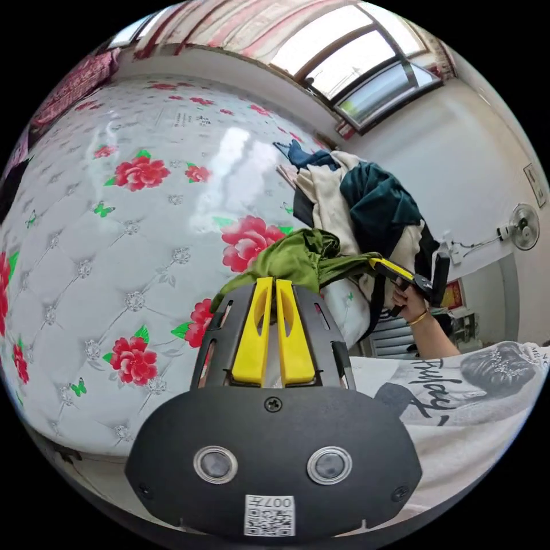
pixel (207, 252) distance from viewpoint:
30cm
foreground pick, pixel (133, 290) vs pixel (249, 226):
pixel (133, 290)
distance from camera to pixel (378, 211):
49cm
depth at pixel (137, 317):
19cm
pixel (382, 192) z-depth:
47cm
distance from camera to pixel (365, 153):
137cm
